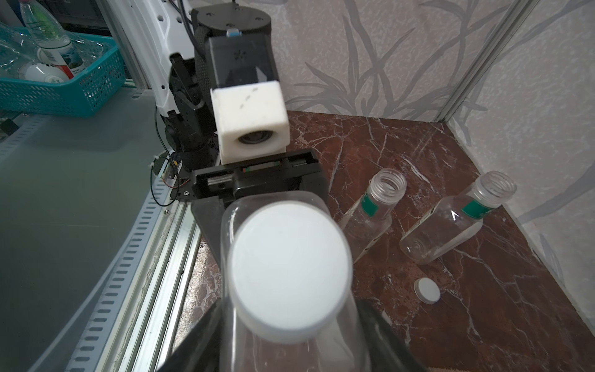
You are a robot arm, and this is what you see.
Q: Quick one: depth of the white cap @ (290, 266)?
A. 0.030 m
B. 0.064 m
A: B
Q: gripper aperture needed for the white cap @ (290, 266)?
A. 0.083 m
B. 0.039 m
C. 0.027 m
D. 0.057 m
A: B
